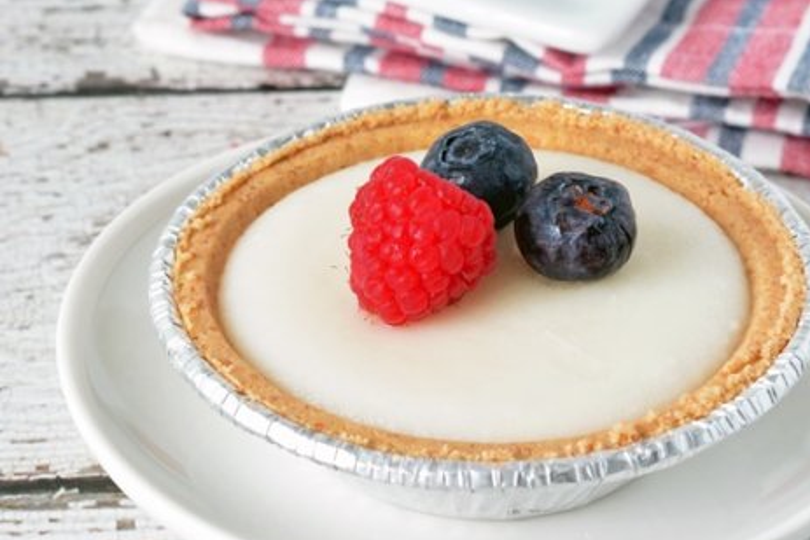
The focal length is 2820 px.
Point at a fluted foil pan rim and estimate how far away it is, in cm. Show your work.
Location: (506, 472)
Edges: (175, 367), (805, 367)
Span in the image = 805 − 175 = 630 px
True span ≈ 10.4 cm
Distance = focal length × true span / span in the image = 2820 × 10.4 / 630 = 46.6 cm
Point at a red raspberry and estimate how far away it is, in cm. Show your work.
Location: (417, 242)
Edges: (406, 322), (425, 170)
Span in the image = √((425 − 406)² + (322 − 170)²) = 153 px
True span ≈ 2.6 cm
Distance = focal length × true span / span in the image = 2820 × 2.6 / 153 = 47.9 cm
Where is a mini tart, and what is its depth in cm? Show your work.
Location: (546, 135)
Edges: (179, 250), (803, 266)
Span in the image = √((803 − 179)² + (266 − 250)²) = 624 px
True span ≈ 11.6 cm
Distance = focal length × true span / span in the image = 2820 × 11.6 / 624 = 52.4 cm
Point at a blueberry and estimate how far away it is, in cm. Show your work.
Location: (576, 226)
Edges: (515, 235), (634, 221)
Span in the image = √((634 − 515)² + (235 − 221)²) = 120 px
True span ≈ 2.1 cm
Distance = focal length × true span / span in the image = 2820 × 2.1 / 120 = 49.4 cm
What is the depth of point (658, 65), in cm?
63.1
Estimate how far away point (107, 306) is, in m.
0.53
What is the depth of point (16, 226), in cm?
60.2
